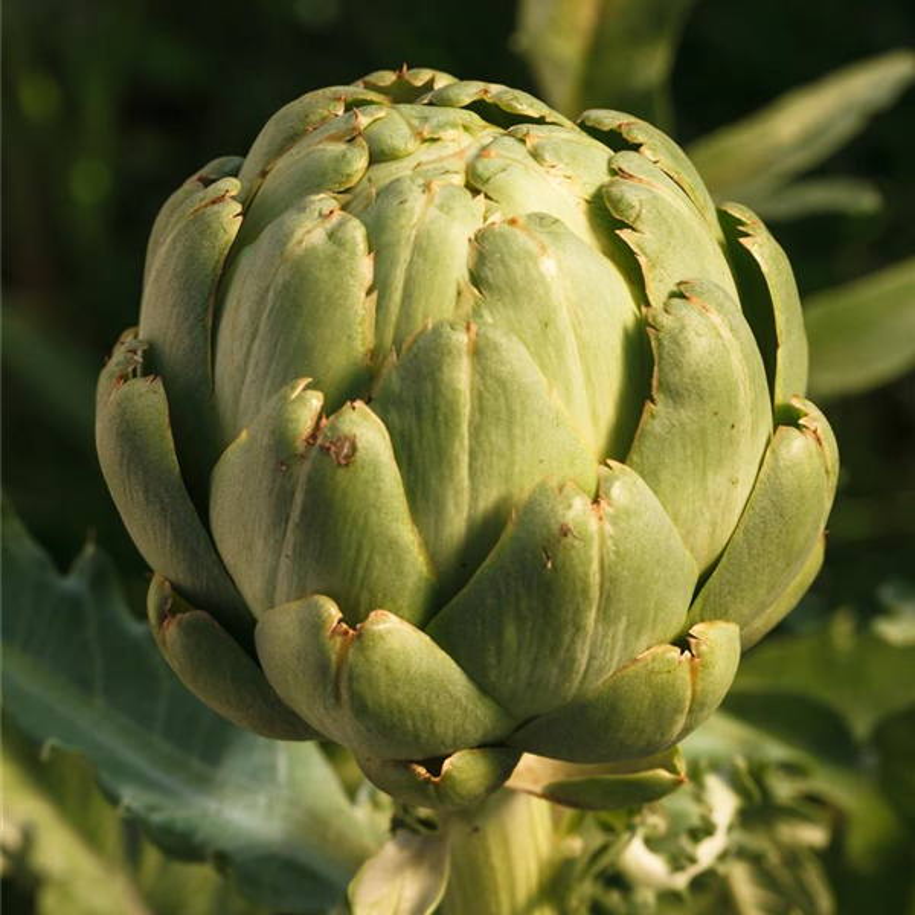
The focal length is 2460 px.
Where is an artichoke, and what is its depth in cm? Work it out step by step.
Pixel: (464, 436)
Edges: (153, 253), (781, 613)
Size in pixels = sqrt((781 - 153)^2 + (613 - 253)^2) = 724 px
Actual size: about 10.2 cm
Depth = focal length * actual size / size in pixels = 2460 * 10.2 / 724 = 34.7 cm
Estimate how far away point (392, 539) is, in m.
0.337
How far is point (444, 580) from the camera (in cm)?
34.1
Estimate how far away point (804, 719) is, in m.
0.463
